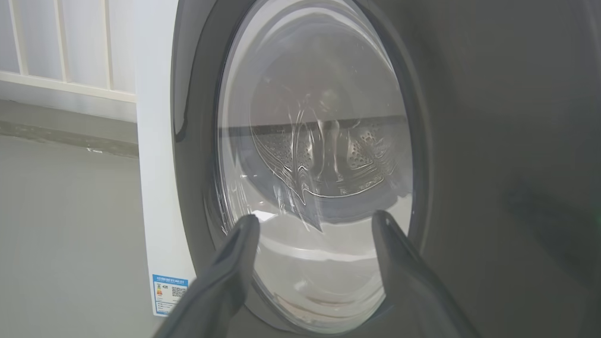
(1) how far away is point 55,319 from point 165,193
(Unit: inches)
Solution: About 15.3 inches
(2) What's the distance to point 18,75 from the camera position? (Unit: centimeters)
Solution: About 133.2 centimeters
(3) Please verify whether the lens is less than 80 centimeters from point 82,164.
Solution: No
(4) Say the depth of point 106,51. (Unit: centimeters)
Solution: About 128.4 centimeters
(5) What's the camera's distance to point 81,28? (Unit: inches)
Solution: About 49.2 inches
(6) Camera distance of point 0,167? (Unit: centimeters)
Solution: About 108.2 centimeters
